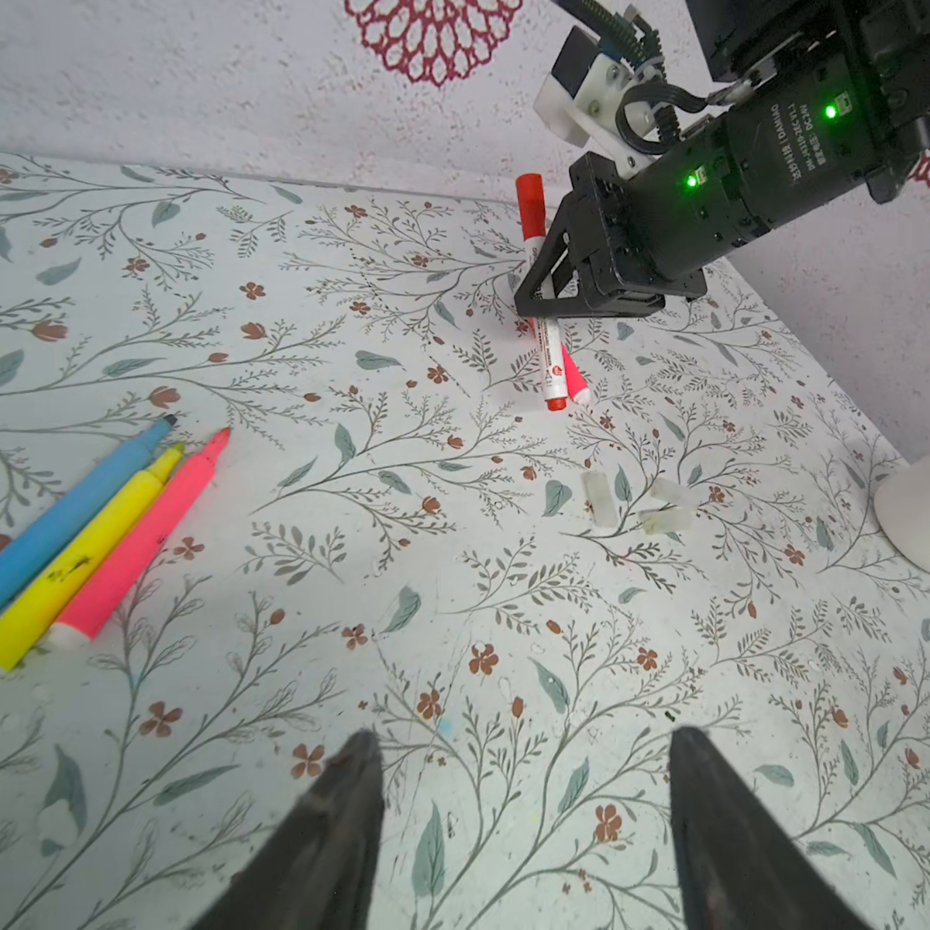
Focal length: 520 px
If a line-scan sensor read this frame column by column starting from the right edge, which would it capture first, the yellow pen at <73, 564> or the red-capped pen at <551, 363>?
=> The red-capped pen.
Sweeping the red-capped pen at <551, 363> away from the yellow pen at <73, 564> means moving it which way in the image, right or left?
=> Right.
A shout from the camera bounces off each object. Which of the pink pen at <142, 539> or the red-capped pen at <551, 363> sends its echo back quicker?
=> The pink pen.
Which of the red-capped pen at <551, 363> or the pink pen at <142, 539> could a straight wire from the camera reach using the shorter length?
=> The pink pen.
